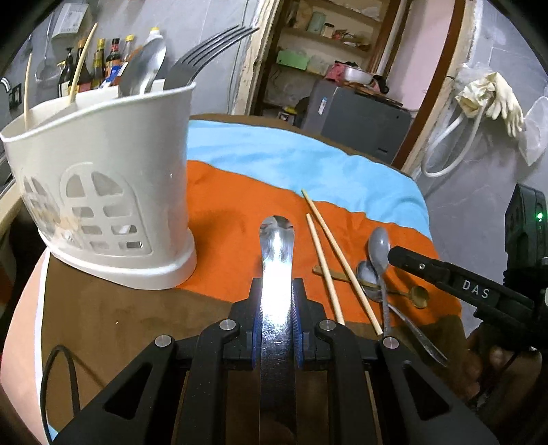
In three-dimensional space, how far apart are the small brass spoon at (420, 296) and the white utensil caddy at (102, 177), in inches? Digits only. 10.4
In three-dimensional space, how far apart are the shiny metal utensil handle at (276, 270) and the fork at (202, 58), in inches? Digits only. 4.8
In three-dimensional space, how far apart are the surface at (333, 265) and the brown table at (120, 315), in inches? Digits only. 7.1
